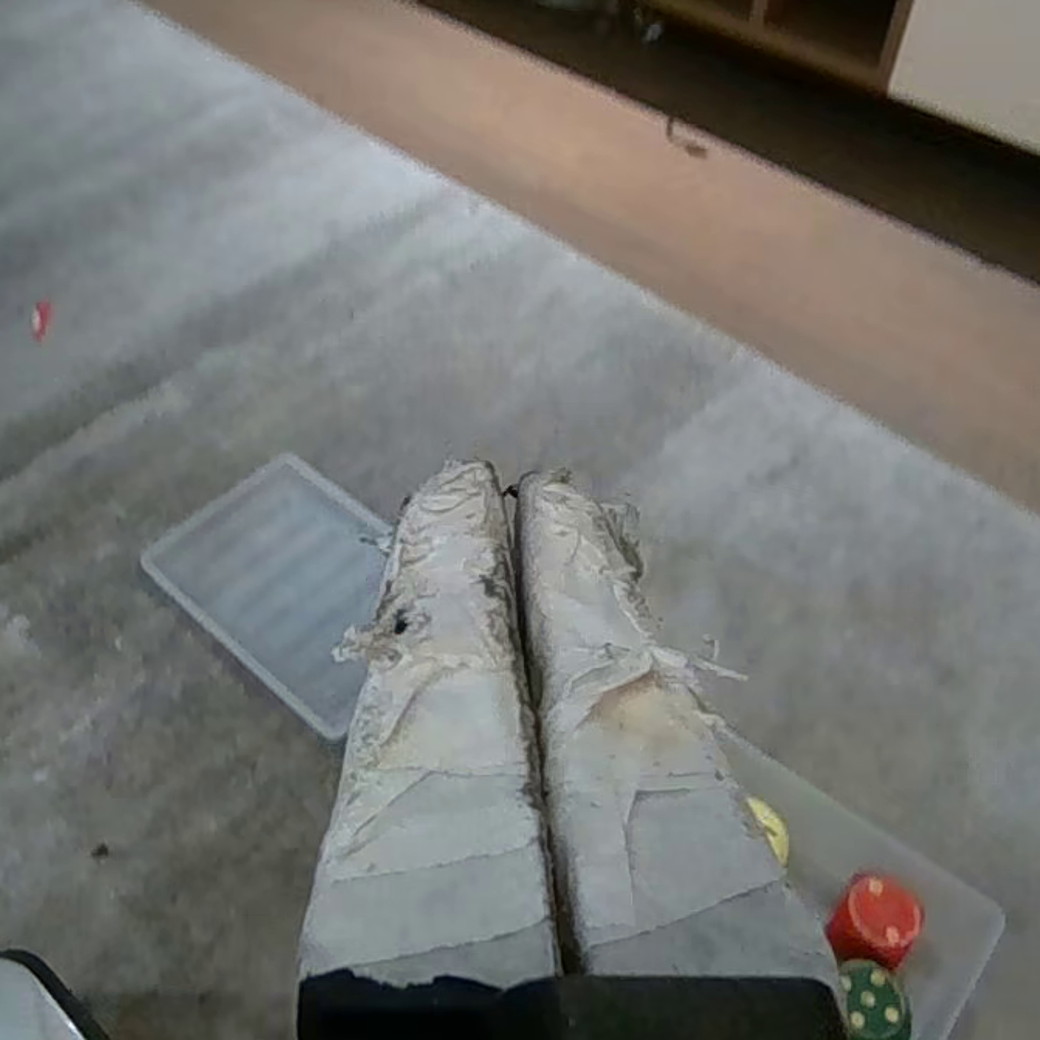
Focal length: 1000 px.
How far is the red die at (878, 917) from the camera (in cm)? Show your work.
Actual span ≈ 5.5 cm
Endpoints: (856, 958), (898, 883)
Apparent span = √((898 − 856)² + (958 − 883)²) = 86 px
Distance from the camera = focal length × actual span ÷ apparent span = 1000 × 5.5 ÷ 86 = 64.0 cm
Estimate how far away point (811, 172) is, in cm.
124.1
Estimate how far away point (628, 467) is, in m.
0.95
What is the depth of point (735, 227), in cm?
118.1
